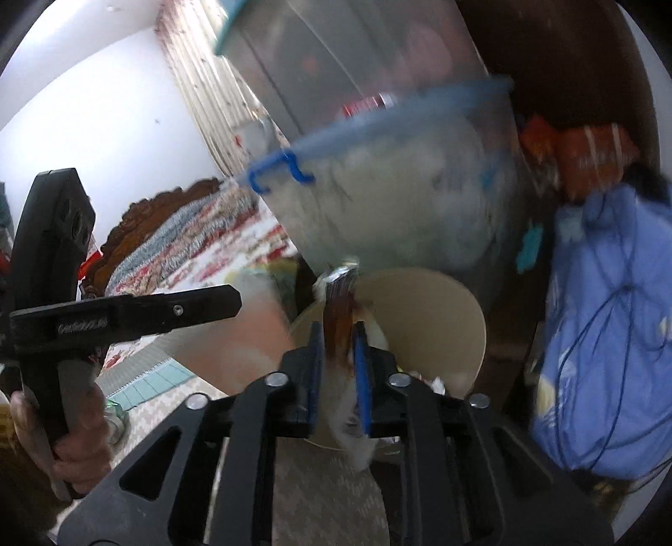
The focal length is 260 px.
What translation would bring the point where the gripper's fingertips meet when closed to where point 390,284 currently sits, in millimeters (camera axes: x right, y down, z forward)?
(66, -20, 182)

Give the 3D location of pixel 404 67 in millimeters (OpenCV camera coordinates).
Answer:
(83, -245, 234)

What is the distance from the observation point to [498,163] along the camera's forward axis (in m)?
0.33

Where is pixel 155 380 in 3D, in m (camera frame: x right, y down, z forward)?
(-0.297, 0.182, 0.322)

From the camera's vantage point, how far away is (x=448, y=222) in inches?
10.81

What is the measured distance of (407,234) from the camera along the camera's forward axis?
0.31 m

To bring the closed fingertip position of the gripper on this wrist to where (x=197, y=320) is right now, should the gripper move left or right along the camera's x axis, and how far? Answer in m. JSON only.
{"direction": "left", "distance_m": 0.073}

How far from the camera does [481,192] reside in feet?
0.97

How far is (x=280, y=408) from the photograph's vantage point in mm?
71

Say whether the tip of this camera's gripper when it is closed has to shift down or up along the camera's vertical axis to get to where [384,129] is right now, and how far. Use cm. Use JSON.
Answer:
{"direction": "up", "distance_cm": 16.7}

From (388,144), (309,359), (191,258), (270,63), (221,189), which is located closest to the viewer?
(309,359)

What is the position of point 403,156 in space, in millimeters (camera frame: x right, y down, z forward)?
(67, -114, 235)

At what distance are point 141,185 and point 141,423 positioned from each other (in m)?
2.42

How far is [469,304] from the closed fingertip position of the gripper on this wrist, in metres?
0.15

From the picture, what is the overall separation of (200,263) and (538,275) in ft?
4.41

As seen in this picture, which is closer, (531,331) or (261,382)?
(261,382)

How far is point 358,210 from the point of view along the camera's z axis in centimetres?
32.3

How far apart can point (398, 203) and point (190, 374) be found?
13.91 inches

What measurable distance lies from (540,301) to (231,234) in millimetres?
1411

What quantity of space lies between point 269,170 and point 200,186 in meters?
2.27

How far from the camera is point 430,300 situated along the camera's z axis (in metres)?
0.28

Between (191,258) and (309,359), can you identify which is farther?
(191,258)

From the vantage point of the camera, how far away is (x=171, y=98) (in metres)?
1.77

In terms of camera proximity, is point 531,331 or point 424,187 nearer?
point 424,187

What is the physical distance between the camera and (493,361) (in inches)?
13.57

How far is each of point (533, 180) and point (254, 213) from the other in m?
1.41

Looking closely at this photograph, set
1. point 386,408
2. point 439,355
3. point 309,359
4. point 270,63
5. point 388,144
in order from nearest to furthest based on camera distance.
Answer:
point 386,408
point 309,359
point 388,144
point 439,355
point 270,63
